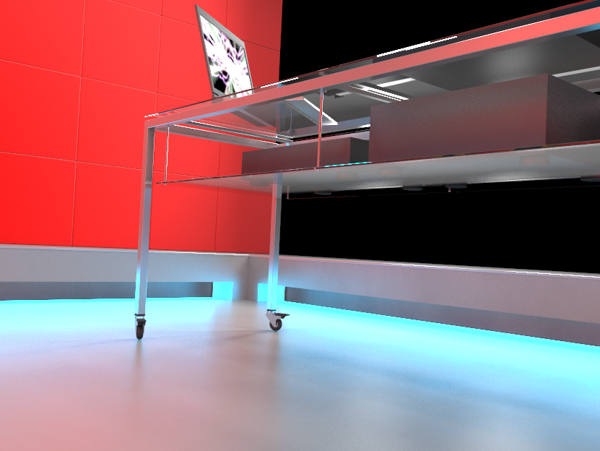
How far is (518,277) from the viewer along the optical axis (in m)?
2.35

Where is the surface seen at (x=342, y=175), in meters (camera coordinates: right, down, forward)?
(0.10, -0.12, 1.51)

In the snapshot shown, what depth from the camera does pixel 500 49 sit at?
3.56 ft

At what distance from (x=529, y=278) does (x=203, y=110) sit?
133 cm

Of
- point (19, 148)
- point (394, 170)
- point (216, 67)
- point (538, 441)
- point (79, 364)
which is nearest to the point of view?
point (538, 441)

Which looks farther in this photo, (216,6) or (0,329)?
(216,6)

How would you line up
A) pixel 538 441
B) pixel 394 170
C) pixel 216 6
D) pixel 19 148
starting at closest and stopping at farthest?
pixel 538 441
pixel 394 170
pixel 19 148
pixel 216 6

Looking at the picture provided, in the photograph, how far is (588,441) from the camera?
3.53ft

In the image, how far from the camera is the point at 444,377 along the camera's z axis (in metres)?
1.58

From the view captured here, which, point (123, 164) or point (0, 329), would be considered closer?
point (0, 329)

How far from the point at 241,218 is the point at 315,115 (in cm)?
274

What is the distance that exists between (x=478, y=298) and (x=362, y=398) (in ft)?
4.23

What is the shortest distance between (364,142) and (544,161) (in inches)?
20.0

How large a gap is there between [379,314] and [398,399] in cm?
179

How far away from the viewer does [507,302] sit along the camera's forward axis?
237 centimetres

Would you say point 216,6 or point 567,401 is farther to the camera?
point 216,6

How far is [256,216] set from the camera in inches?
182

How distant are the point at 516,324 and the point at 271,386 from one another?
1498mm

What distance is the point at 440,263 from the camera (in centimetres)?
358

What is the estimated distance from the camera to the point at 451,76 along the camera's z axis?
4.56 ft

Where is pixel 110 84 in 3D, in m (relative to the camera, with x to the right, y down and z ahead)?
(-1.15, -0.86, 3.88)

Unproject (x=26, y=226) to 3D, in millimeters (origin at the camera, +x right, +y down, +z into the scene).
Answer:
(-1528, 6, 3550)

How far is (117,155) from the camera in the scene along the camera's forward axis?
3910 mm
